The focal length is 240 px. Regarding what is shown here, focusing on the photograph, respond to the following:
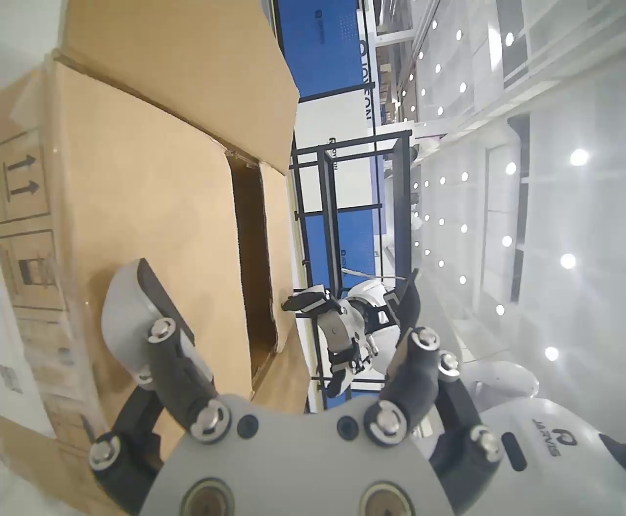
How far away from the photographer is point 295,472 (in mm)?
51

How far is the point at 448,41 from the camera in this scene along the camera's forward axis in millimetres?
4068

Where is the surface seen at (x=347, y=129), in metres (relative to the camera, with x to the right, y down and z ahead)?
(0.590, -1.618, 2.816)

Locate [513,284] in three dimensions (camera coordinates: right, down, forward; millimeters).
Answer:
(4451, 455, 4646)

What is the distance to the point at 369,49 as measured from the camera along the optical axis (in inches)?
99.47

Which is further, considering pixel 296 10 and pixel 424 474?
pixel 296 10

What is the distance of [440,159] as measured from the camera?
16.411 ft

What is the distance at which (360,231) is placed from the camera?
3.123 metres

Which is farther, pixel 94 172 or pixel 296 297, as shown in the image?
pixel 296 297

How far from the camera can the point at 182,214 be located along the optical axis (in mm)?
139

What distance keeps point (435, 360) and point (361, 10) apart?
3.749 metres

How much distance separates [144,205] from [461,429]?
6.23 inches

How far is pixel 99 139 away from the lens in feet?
0.300

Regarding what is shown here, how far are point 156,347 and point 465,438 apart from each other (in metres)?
0.099

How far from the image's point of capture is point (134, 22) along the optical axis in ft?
0.301

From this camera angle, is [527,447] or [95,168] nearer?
[95,168]

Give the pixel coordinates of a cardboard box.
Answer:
(34, 292)

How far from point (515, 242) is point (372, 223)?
3.816 meters
